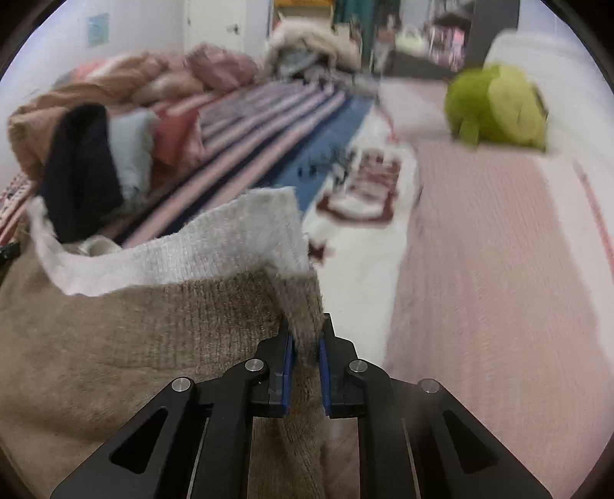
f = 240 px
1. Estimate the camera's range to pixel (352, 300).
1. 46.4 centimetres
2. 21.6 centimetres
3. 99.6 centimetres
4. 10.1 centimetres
2
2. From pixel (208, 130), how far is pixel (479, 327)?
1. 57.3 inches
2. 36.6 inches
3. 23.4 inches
3
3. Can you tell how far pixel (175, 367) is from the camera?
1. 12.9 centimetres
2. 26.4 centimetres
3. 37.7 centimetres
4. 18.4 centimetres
1
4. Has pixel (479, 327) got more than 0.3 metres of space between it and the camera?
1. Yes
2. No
2
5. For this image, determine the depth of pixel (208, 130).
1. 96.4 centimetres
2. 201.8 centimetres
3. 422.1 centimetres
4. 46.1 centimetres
4
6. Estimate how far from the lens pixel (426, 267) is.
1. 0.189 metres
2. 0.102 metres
1
